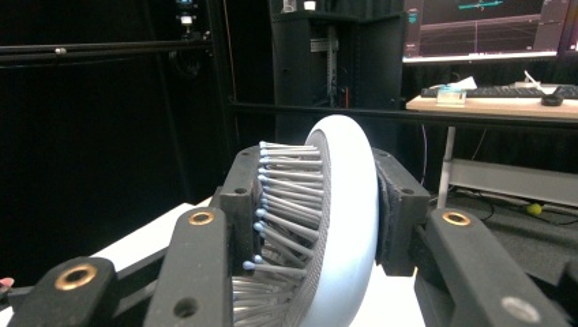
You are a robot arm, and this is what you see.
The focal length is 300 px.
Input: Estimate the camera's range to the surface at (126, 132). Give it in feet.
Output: About 4.0 feet
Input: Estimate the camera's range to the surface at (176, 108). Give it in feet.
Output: About 4.6 feet
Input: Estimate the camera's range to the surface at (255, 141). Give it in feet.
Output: About 5.2 feet
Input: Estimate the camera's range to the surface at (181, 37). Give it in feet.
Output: About 4.5 feet
